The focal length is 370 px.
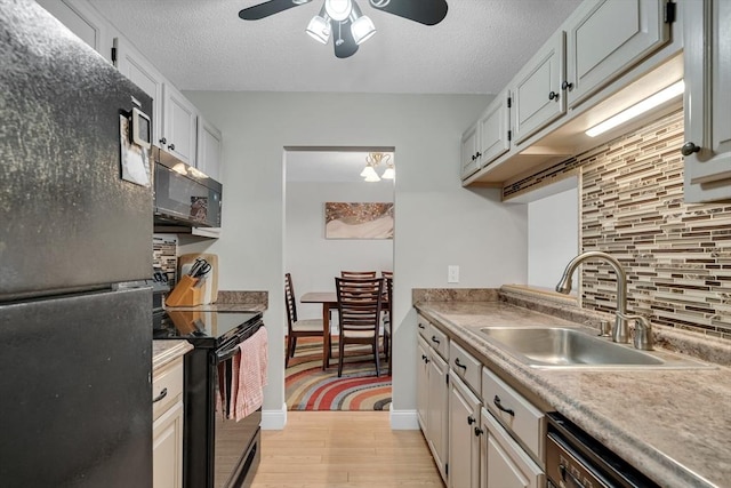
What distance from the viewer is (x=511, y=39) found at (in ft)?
6.43

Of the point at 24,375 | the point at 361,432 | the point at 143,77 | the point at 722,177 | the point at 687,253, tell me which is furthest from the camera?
the point at 361,432

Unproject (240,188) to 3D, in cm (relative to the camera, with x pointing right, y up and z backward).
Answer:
(-88, 40, -261)

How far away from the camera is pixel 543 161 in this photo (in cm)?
209

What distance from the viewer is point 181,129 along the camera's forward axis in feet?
6.70

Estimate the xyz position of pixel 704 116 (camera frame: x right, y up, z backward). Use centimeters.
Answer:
(71, 27, -77)

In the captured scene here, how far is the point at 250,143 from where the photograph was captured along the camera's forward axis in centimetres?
262

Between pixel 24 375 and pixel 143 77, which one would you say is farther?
pixel 143 77

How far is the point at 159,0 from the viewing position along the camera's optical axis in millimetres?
1679

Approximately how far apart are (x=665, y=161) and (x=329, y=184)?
4669mm

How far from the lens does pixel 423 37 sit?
1937 millimetres

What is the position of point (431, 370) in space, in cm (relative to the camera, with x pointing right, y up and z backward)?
(38, -73, -213)

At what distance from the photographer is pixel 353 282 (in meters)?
3.54

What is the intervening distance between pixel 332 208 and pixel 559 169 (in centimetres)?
395

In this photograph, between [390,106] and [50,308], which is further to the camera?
[390,106]

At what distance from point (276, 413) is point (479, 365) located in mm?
1748

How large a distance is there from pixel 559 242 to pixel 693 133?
258 cm

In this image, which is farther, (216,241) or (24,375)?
(216,241)

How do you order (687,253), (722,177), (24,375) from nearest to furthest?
(24,375)
(722,177)
(687,253)

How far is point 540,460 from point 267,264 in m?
2.05

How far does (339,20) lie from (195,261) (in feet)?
5.69

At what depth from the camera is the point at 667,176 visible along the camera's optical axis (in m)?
1.32

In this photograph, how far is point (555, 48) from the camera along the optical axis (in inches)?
53.6
